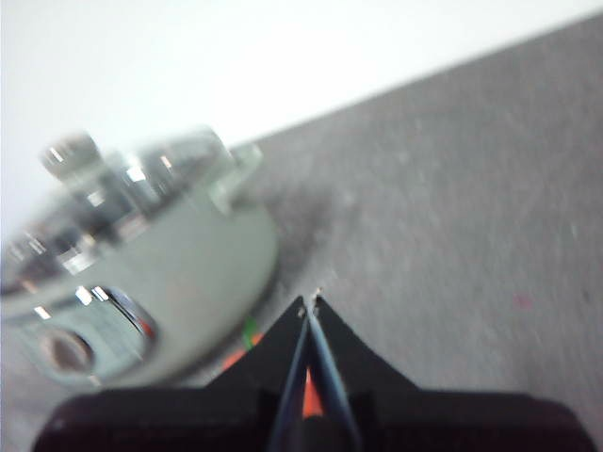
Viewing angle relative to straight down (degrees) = 62
